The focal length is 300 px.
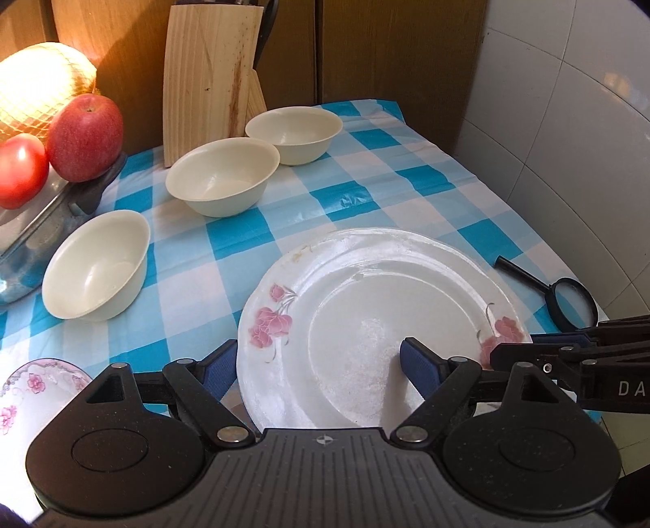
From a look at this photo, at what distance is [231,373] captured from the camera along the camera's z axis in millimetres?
126

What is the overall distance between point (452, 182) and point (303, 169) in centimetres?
18.3

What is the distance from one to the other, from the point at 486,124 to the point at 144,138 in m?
0.682

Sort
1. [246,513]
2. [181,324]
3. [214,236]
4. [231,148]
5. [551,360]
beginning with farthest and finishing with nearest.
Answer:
[231,148], [214,236], [181,324], [551,360], [246,513]

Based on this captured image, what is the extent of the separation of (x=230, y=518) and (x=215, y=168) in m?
0.328

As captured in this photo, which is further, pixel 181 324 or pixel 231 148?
pixel 231 148

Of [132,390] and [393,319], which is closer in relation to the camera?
[132,390]

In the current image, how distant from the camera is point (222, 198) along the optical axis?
0.793 ft

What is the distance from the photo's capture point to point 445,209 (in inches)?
12.03

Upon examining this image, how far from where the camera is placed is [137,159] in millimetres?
375

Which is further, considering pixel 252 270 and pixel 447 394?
pixel 252 270

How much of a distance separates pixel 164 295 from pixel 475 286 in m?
0.236

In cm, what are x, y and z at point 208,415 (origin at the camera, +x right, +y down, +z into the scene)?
(-2.9, 3.5, 6.6)

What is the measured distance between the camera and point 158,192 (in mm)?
319

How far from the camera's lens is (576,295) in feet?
0.748

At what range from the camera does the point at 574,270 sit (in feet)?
1.527

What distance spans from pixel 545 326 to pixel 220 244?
30.5 centimetres

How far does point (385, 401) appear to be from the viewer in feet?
0.471

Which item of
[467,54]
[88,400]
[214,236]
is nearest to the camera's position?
[88,400]

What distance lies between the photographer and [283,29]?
33.7 cm

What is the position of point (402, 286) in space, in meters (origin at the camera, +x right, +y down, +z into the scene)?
(0.046, 0.007, 0.176)

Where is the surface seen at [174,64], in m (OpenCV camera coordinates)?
(-0.173, -0.243, 0.257)

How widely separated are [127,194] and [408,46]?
0.518 m
